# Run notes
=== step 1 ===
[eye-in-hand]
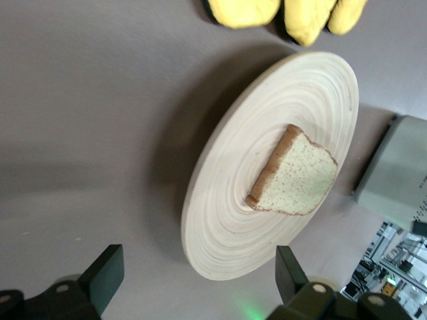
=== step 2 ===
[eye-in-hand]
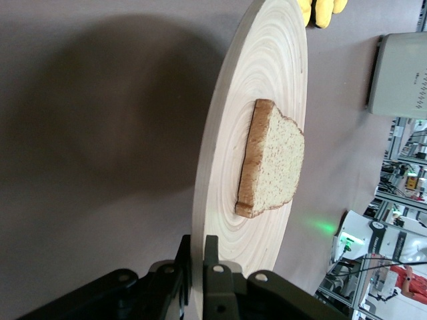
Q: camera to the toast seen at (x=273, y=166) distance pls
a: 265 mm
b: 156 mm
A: a
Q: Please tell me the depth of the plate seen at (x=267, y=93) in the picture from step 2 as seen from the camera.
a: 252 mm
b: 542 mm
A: a
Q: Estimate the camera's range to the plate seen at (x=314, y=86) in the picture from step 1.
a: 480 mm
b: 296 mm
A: b
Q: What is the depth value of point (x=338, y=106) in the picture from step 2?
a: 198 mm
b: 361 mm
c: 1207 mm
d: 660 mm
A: d
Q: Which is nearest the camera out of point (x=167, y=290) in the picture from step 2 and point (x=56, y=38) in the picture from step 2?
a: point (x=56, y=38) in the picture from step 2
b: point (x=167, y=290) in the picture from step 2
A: b
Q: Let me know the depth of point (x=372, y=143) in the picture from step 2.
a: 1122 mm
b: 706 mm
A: a
